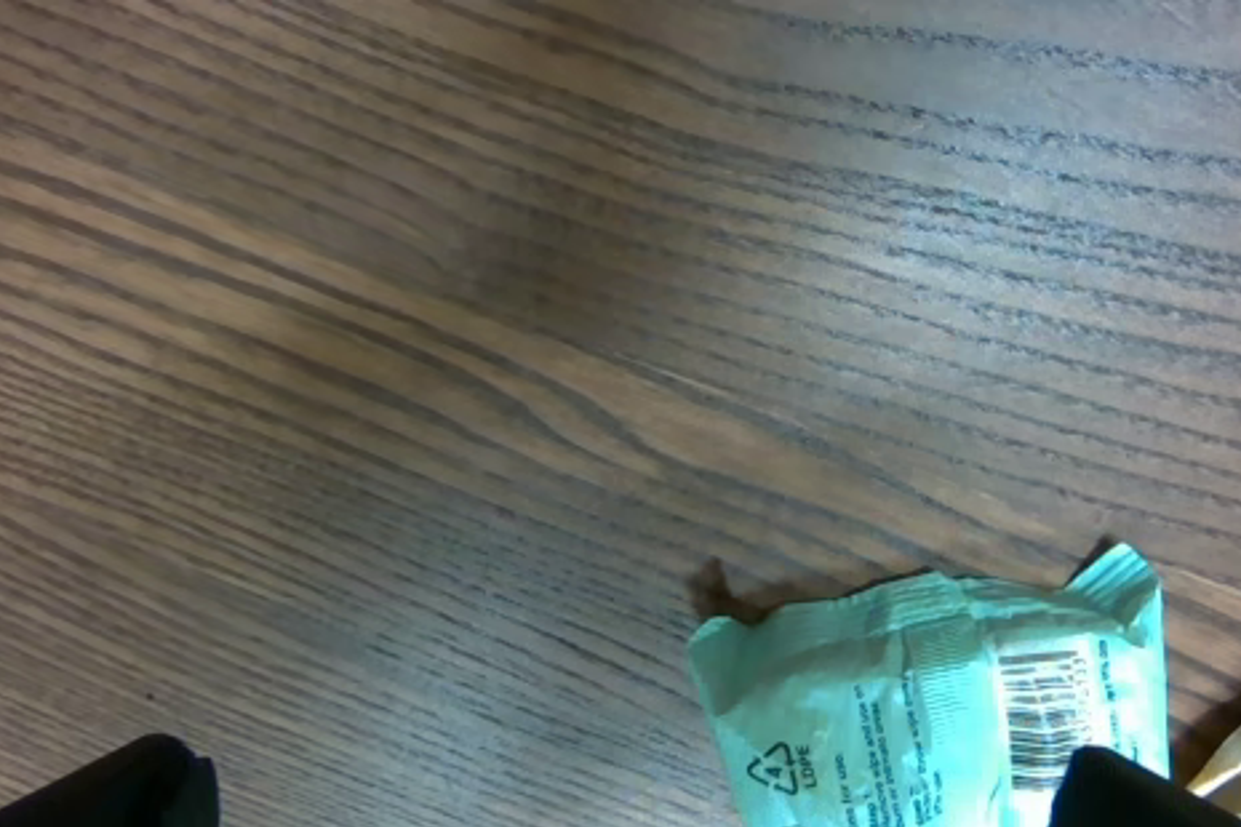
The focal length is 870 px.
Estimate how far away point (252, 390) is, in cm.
16.6
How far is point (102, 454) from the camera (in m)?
0.174
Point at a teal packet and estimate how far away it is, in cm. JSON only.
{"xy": [908, 702], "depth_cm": 14.6}
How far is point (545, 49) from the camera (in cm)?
14.3
